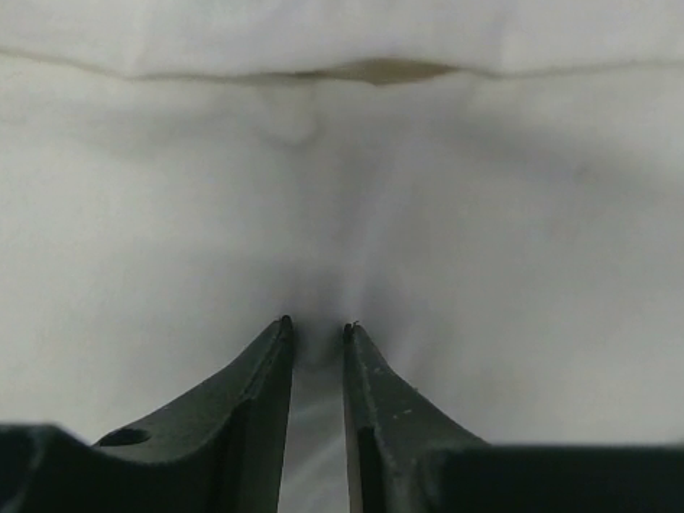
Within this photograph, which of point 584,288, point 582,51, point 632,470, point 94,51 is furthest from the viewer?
point 584,288

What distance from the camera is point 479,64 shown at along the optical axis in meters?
0.14

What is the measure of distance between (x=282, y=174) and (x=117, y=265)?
47 mm

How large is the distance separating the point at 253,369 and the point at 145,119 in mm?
66

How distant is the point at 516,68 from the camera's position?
5.74 inches

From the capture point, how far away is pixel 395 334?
161mm

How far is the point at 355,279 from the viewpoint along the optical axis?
0.506ft

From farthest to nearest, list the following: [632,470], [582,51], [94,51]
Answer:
[582,51], [94,51], [632,470]

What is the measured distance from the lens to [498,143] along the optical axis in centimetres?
15.1

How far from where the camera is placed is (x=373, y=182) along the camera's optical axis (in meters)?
0.15

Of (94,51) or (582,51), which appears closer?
(94,51)

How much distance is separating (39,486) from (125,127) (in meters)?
0.11

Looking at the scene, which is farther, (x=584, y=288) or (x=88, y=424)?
(x=584, y=288)

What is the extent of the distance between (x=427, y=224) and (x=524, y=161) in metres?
0.03

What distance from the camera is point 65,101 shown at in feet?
0.42

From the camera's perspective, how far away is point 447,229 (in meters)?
0.16

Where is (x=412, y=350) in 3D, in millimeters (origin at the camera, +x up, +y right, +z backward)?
(-27, 20, -163)

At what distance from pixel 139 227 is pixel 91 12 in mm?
49

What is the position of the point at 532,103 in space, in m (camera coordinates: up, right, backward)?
(0.040, 0.050, -0.150)

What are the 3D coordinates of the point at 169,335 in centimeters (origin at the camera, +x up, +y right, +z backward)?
(-2.1, -4.5, -14.8)

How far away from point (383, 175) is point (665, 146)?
0.269ft

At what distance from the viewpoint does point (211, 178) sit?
0.458ft
